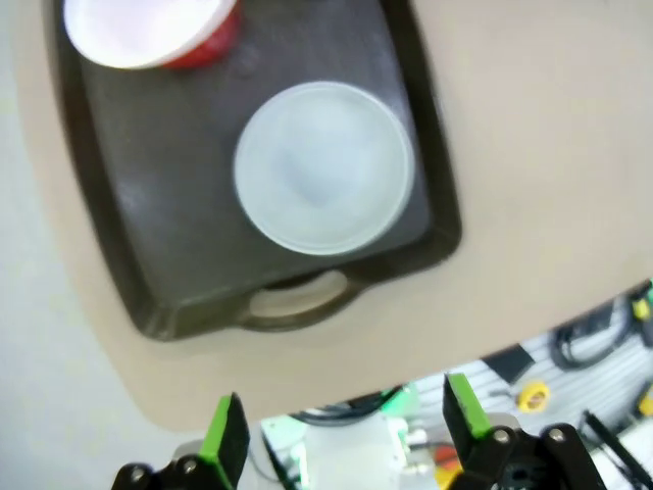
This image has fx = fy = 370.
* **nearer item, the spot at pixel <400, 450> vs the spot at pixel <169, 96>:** The spot at pixel <169, 96>.
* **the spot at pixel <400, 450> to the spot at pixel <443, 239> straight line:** 0.346 m.
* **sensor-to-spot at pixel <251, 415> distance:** 0.353 m.
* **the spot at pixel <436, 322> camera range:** 0.336 m.
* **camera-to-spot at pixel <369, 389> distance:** 0.354 m.
